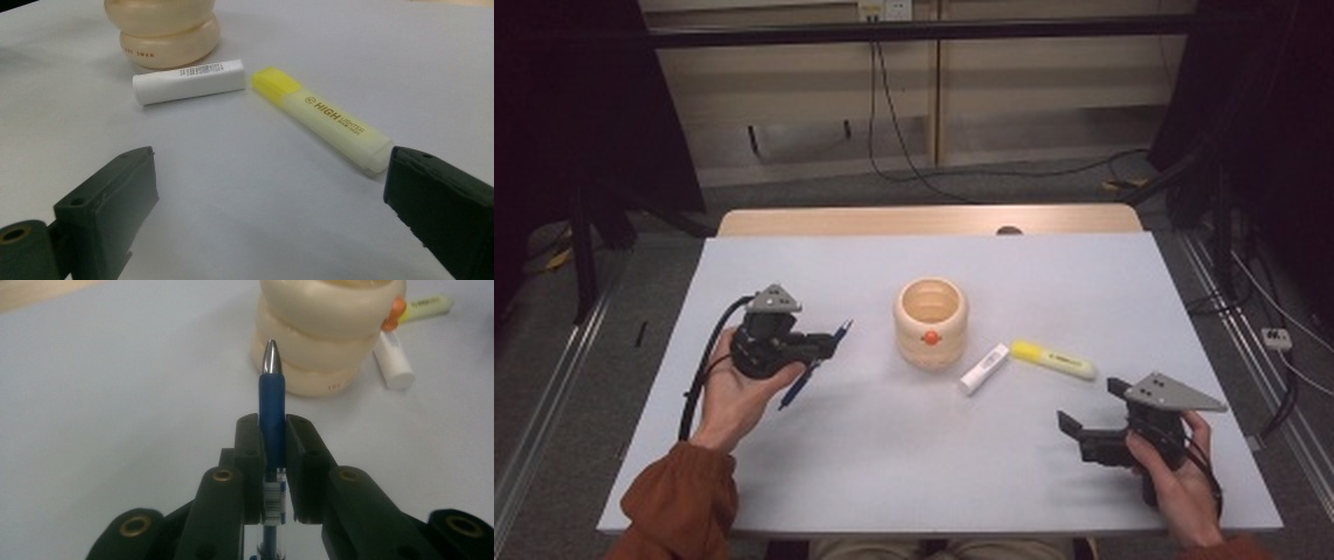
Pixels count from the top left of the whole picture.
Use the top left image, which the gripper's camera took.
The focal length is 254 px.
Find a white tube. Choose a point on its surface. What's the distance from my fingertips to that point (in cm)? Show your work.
Where the fingertips would meet: pixel (266, 154), depth ≈ 11.2 cm
White tube: pixel (189, 79), depth ≈ 19.7 cm
Ahead = object depth - fingertip depth = 19.7 - 11.2 = 8.5 cm
Right of the fingertips ≈ -5.3 cm
Down from the fingertips ≈ -5.3 cm
Distance = √(ahead² + right² + down²) = √(8.5² + (-5.3)² + (-5.3)²) = 11.3 cm
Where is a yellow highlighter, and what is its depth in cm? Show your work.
Pixel: (323, 117)
Opposite edges: (313, 131), (330, 104)
Size in pixels = √((330 - 313)² + (131 - 104)²) = 32 px
True size ≈ 2.2 cm
Depth = focal length × true size / size in pixels = 254 × 2.2 / 32 = 17.5 cm
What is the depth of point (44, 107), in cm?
22.1
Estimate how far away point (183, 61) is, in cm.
23.9
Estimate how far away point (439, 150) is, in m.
0.154
